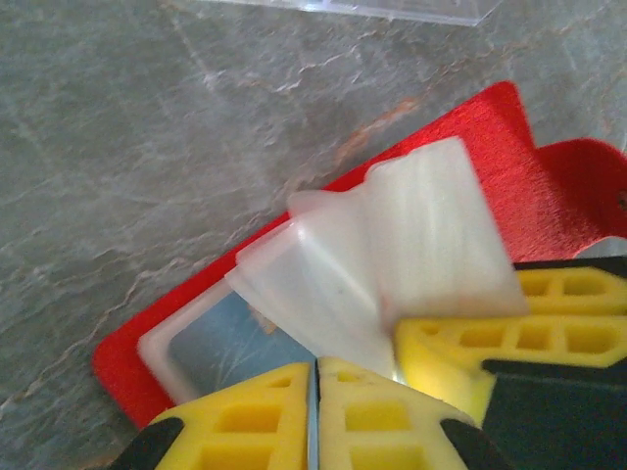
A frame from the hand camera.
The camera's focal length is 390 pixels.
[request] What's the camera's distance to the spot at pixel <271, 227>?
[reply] 12.1 cm
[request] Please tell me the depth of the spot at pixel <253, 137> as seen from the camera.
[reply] 12.2 cm
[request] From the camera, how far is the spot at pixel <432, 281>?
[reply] 12.1 cm
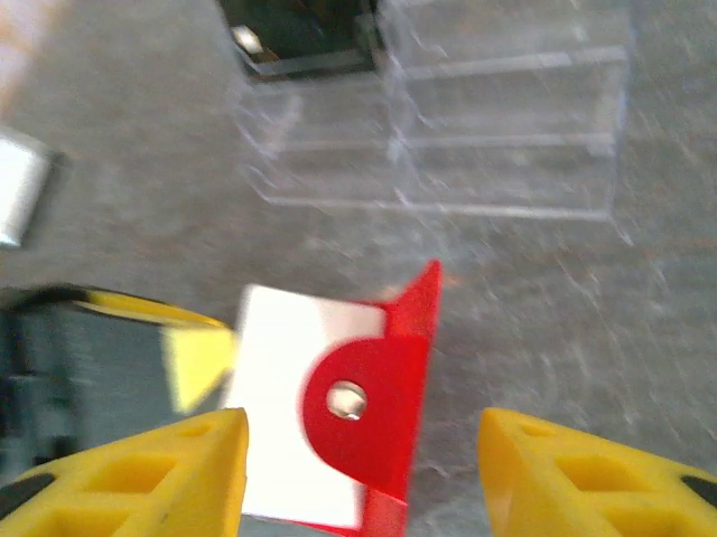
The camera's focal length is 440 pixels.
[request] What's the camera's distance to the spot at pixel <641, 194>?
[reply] 19.5 cm
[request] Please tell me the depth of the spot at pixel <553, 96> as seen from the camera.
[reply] 23.0 cm
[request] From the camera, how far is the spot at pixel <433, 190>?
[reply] 23.8 cm
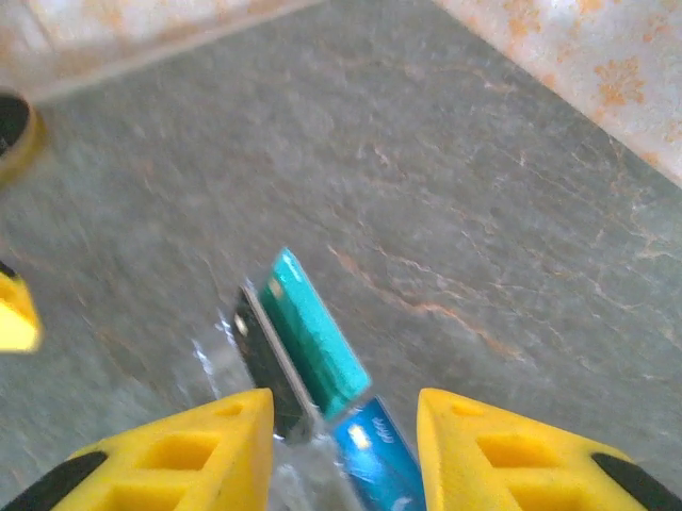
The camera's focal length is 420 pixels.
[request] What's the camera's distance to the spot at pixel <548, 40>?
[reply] 46.6 cm
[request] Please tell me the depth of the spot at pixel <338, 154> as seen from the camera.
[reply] 43.0 cm
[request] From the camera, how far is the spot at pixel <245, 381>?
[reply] 31.5 cm
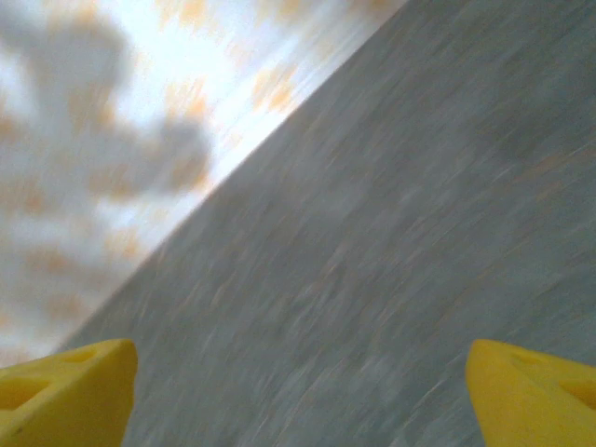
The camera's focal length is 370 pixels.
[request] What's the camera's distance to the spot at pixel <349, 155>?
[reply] 32.9 cm
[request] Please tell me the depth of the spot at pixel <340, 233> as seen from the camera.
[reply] 28.9 cm
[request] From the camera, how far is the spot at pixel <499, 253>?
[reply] 20.2 cm
